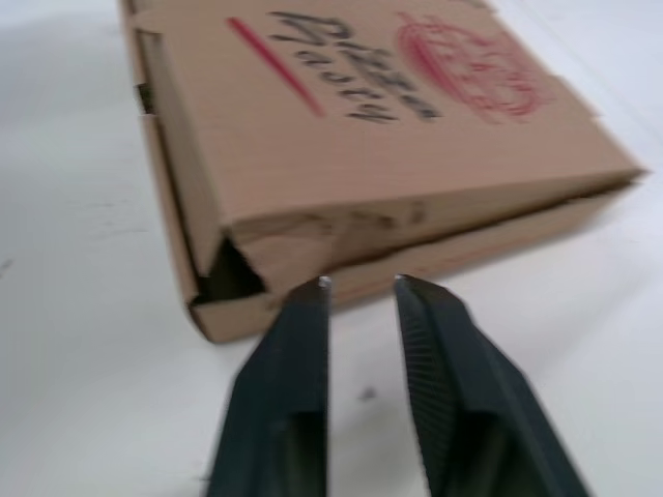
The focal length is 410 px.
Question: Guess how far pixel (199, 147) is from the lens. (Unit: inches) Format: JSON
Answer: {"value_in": 4.1}

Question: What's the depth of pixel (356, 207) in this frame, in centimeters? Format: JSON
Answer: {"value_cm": 10.9}

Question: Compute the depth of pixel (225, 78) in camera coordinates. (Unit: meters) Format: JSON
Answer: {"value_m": 0.125}

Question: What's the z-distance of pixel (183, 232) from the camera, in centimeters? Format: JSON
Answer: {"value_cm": 13.1}

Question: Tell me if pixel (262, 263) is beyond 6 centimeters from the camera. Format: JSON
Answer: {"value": true}

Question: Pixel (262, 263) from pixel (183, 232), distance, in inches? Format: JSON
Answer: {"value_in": 1.5}

